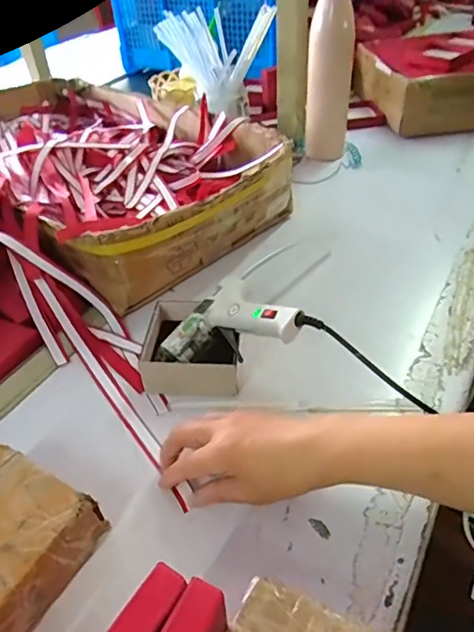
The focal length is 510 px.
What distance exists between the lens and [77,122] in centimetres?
99.6

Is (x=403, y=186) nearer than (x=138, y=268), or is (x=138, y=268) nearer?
(x=138, y=268)

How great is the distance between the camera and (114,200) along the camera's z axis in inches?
28.88

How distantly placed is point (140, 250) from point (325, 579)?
1.233 feet

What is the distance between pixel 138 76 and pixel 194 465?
1.263 metres

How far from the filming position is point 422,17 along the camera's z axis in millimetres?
1555

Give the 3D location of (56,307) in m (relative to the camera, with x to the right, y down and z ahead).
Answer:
(-0.214, -0.011, 0.600)

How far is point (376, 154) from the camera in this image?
2.923 feet

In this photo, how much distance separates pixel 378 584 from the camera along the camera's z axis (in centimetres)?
36.8

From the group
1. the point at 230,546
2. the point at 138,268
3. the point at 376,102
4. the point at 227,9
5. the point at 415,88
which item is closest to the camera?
the point at 230,546

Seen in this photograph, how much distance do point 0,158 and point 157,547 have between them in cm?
66.9

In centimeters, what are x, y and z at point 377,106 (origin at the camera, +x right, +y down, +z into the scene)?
(28.7, -42.8, 103.3)

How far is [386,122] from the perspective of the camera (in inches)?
39.94

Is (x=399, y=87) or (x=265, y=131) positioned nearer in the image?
(x=265, y=131)

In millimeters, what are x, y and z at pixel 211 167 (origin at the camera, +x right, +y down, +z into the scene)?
(-41, -238, 809)

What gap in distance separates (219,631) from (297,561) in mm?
96

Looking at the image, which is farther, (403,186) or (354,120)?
(354,120)

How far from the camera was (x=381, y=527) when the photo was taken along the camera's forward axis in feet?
1.310

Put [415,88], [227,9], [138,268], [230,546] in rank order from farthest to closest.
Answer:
[227,9], [415,88], [138,268], [230,546]

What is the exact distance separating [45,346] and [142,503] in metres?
0.236

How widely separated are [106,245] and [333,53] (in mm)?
518

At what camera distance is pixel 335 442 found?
1.192 ft

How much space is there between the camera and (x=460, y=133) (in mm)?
970
